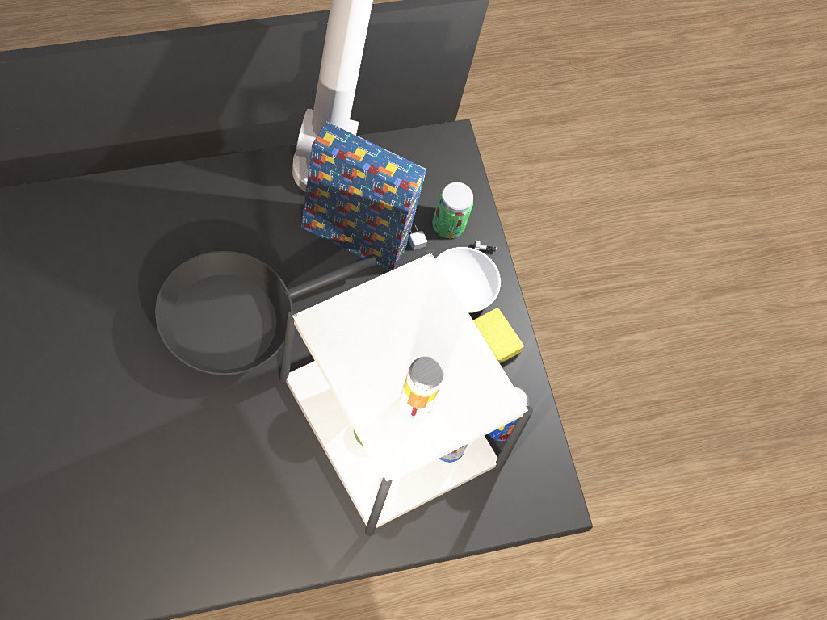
depth at the can at column 421, row 387: 2.25 m
the pan at column 232, row 309 to the bowl at column 471, row 277 straight line: 0.44 m
the plug at column 417, row 240 to the can at column 421, row 387 dist: 0.58 m
the spot at pixel column 358, row 250 depth from viewpoint: 2.76 m
camera-to-bowl at column 471, row 277 distance: 2.79 m
